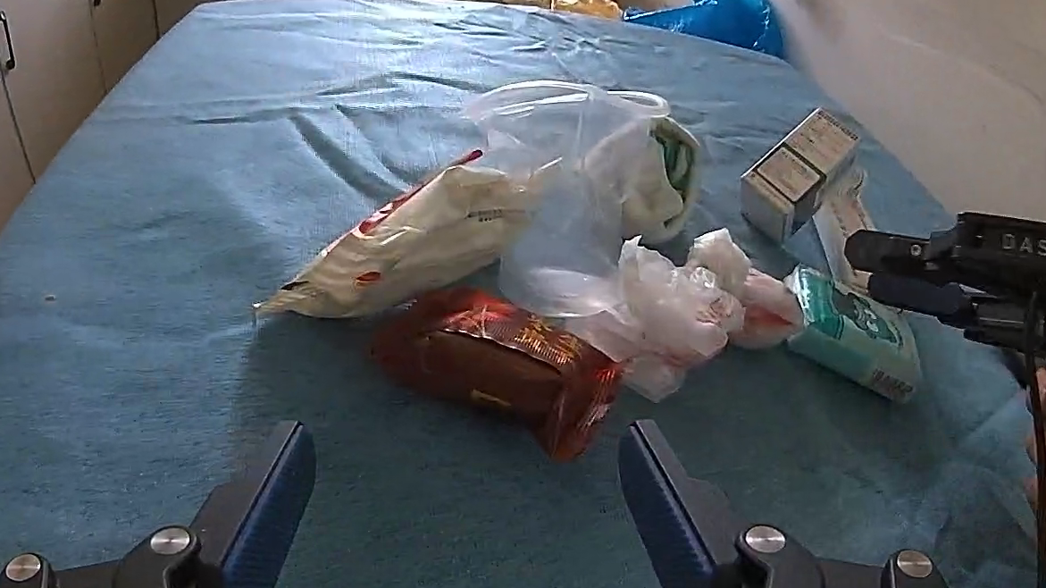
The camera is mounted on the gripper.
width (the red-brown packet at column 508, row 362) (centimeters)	3.4
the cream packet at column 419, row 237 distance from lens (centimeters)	17.1
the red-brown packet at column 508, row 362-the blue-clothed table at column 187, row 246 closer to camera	red-brown packet
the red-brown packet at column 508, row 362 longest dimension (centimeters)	7.4
